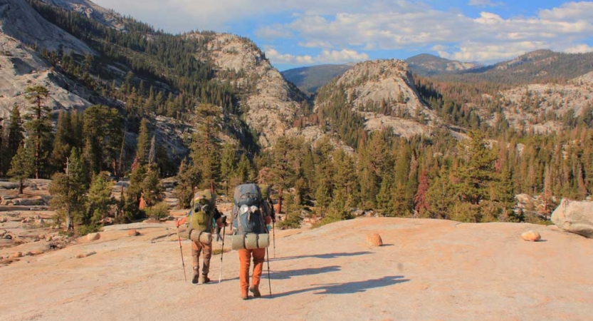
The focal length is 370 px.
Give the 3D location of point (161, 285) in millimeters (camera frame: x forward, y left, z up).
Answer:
(9172, 3342, -3087)

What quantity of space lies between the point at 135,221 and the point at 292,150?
2434 centimetres

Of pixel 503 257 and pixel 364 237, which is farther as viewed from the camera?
pixel 364 237

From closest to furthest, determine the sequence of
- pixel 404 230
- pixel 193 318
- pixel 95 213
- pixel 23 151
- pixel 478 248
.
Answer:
pixel 193 318
pixel 478 248
pixel 404 230
pixel 95 213
pixel 23 151

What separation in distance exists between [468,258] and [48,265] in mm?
13995

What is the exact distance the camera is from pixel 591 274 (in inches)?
405

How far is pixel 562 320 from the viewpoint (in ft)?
22.1

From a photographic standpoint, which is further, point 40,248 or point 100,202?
point 100,202

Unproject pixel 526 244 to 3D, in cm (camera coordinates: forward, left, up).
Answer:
(1407, -872, -317)

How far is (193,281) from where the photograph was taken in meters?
9.23

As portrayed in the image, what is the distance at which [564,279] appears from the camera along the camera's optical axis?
9.78m

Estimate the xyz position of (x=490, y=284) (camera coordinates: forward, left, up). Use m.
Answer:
(9.21, -4.80, -3.06)

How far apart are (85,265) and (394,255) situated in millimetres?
10221

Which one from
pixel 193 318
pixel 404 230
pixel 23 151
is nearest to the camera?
pixel 193 318

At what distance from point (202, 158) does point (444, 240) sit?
4293cm

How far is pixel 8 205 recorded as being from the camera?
35906mm

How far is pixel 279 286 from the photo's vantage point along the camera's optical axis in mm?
9031

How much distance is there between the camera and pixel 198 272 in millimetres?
9258

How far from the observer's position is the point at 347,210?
3509 centimetres

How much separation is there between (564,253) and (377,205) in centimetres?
4782

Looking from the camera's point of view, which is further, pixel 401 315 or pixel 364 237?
pixel 364 237

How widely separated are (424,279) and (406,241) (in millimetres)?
5383

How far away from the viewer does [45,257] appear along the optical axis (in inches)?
568
